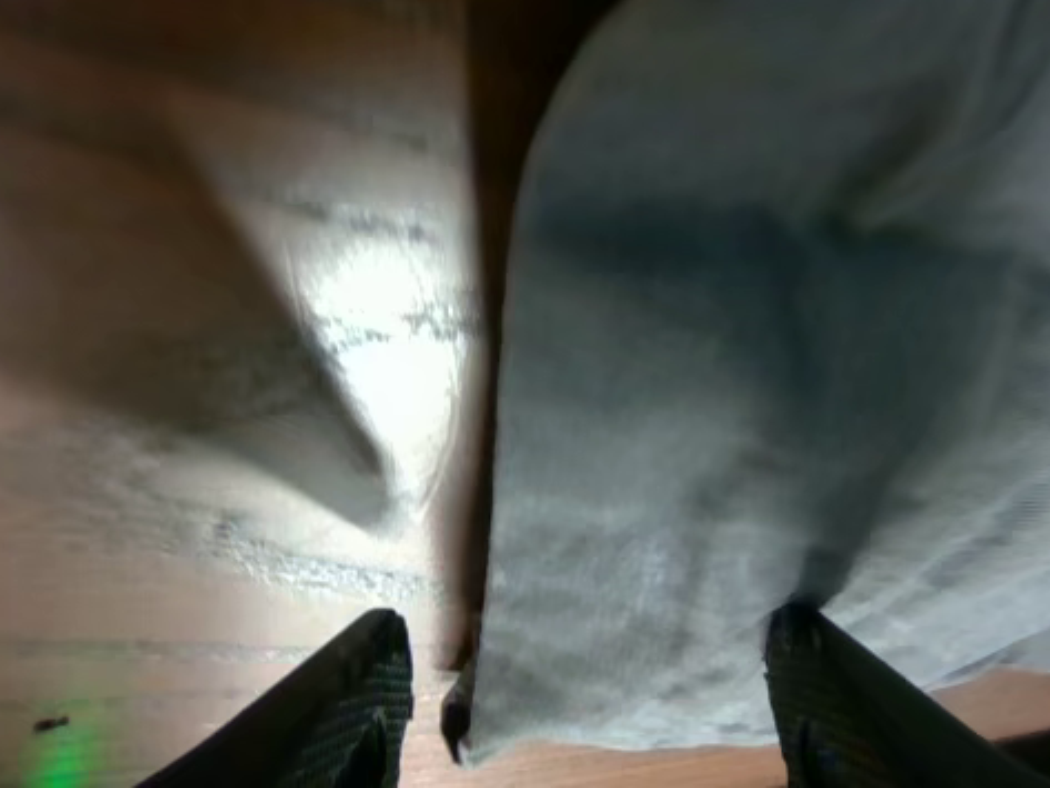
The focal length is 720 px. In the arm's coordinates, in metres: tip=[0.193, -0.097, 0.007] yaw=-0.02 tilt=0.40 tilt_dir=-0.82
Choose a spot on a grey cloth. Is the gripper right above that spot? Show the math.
Grey cloth: pixel (900, 365)
Where the gripper would land: (558, 559)
Offset right in the image ≈ 0.047 m
Offset up in the image ≈ 0.027 m
Image right, in the arm's axes = (cos(yaw), sin(yaw)) = (cos(-0.02), sin(-0.02)) = (1.000, -0.020)
Image up, in the arm's axes = (-sin(yaw), cos(yaw)) = (0.020, 1.000)
Move = offset right · image right + offset up · image up = 0.047 · (1.000, -0.020) + 0.027 · (0.020, 1.000) = (0.048, 0.026) m
Target = tip + move = (0.193, -0.097) + (0.048, 0.026) = (0.241, -0.071) m
Length of the move = √(0.048² + 0.026²) = 0.055 m
Lined up (within 0.02 m)? 0.055 ≥ 0.02, so no
